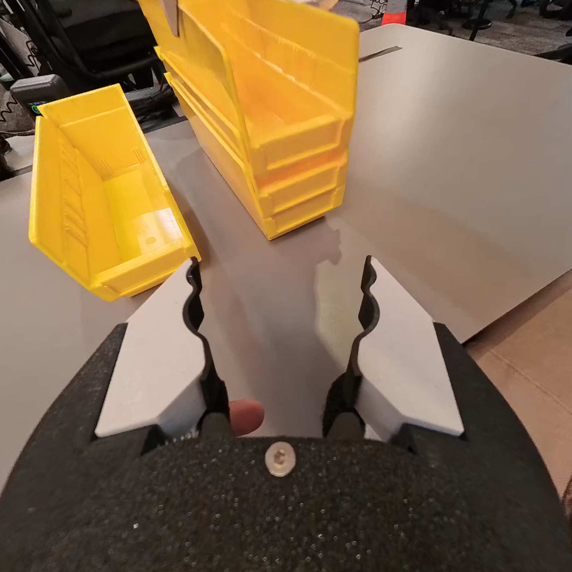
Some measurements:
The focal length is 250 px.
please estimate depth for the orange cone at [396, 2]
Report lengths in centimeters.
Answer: about 144.7 centimeters
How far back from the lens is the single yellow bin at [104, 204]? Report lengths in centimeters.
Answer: about 34.7 centimeters
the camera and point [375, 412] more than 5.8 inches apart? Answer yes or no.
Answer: no
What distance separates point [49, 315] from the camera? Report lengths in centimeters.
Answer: about 26.8 centimeters
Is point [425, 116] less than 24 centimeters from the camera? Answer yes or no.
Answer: no
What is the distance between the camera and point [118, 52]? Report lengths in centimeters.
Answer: about 128.7 centimeters
